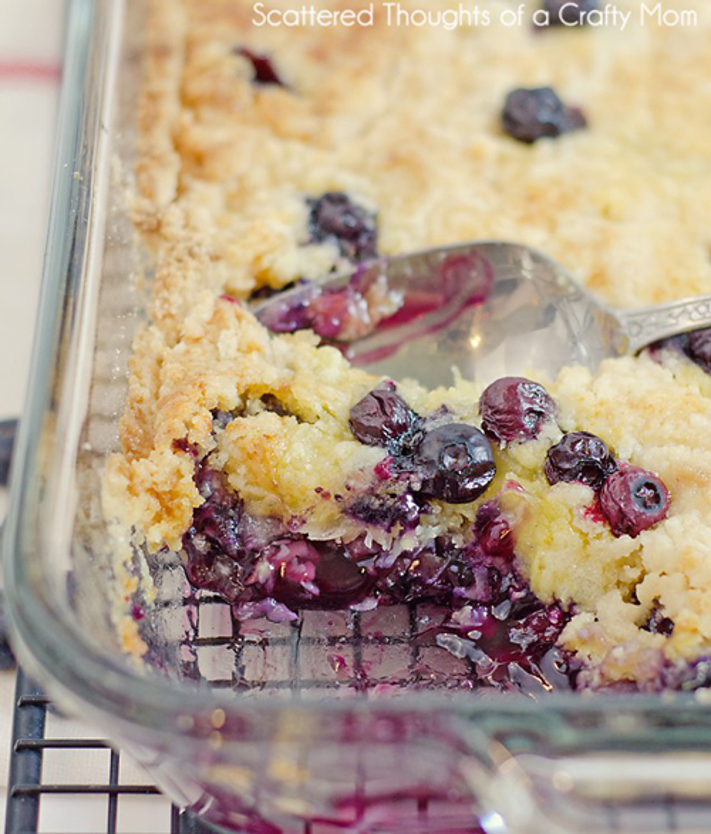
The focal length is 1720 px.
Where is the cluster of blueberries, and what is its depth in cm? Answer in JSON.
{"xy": [506, 423], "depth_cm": 27.8}
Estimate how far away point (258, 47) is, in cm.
34.5
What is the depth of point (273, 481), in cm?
27.5
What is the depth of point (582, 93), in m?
0.342
